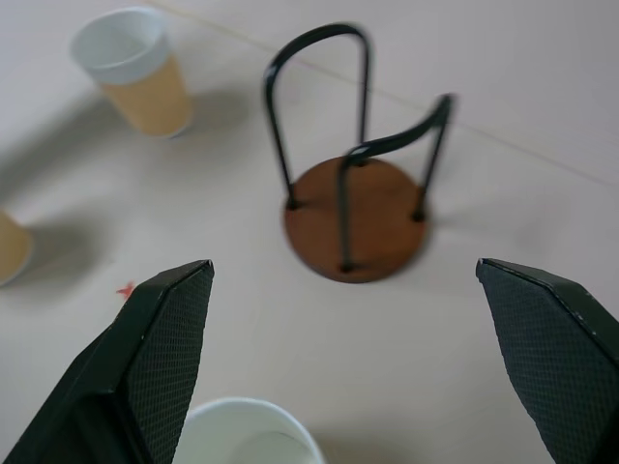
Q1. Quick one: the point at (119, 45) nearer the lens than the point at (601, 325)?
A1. No

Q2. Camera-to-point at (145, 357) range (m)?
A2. 0.062 m

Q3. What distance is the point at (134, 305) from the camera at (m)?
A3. 0.070 m

